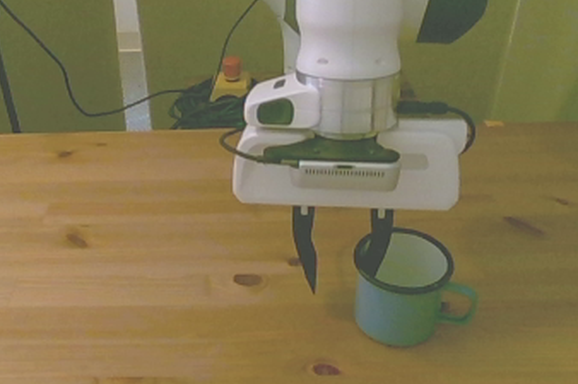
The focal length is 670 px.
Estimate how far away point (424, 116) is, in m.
0.572
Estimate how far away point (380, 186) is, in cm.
58.7
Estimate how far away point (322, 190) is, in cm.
59.8
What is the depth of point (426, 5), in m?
0.580
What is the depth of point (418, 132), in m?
0.563
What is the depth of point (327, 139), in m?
0.568
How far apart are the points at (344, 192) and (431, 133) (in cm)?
8.9
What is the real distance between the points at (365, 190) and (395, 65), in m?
0.113
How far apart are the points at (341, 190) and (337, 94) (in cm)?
9.9
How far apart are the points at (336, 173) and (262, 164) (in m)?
0.065
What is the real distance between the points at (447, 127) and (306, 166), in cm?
12.2
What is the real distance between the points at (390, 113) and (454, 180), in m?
0.082
